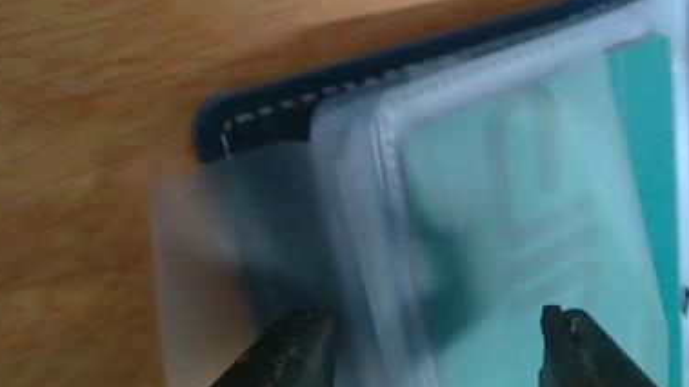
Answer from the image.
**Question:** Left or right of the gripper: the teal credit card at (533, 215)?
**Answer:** right

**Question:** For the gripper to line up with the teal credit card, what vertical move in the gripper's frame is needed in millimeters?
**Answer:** 9 mm up

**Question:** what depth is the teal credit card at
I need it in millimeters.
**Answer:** 107 mm

